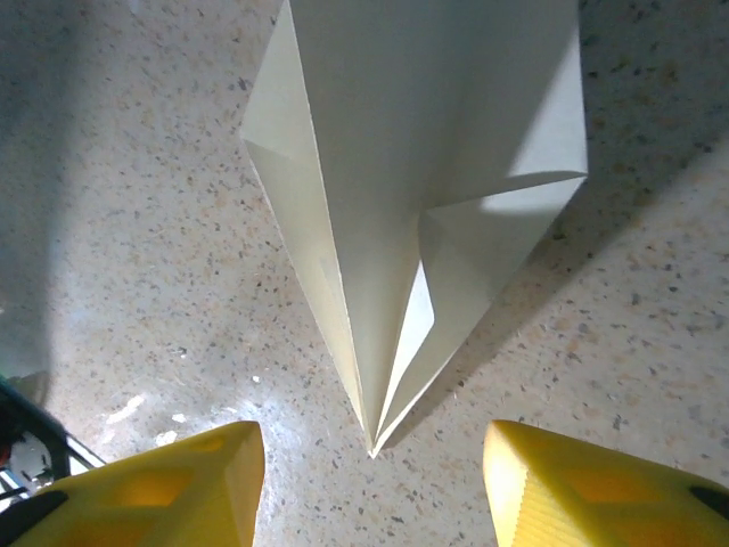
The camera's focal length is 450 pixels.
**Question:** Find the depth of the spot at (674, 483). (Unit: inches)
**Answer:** 2.5 inches.

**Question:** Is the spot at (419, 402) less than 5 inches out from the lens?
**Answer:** No.

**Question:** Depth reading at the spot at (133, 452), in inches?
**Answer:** 11.2 inches.

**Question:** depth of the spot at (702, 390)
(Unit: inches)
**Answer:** 4.6 inches.

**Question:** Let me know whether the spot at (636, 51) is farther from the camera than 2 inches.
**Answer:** Yes.

